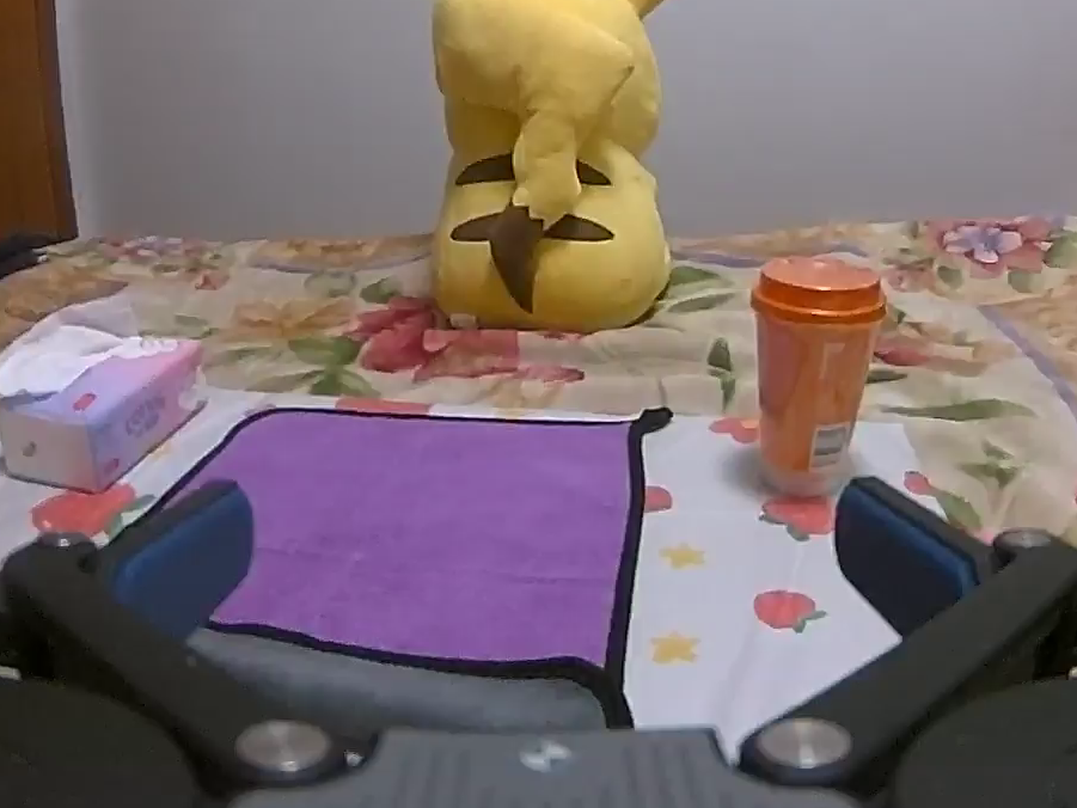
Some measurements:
Where should a robot be, right or left of the orange cup, to push it away from the side edge of the picture it's nearest?
right
If a crop mistakenly cut the orange cup out of the photo, which half was kept, left or right?
left
If a sonar at the camera pinged, whose echo would come back first, the yellow plush toy or the orange cup?
the orange cup
